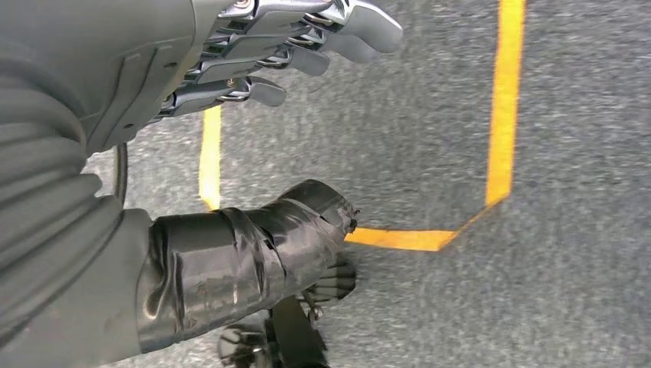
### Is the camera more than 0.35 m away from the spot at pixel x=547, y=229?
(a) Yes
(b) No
a

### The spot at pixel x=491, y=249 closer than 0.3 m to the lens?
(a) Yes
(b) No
b

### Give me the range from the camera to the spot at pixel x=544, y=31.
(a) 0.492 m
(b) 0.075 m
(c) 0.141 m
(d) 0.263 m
a

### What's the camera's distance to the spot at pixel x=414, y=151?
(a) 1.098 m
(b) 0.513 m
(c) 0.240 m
b

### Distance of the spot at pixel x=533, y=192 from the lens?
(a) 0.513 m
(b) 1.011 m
a

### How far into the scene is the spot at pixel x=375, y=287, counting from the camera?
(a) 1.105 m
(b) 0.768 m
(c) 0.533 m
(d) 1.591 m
c

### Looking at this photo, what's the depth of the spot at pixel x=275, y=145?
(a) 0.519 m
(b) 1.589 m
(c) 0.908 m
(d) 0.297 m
a

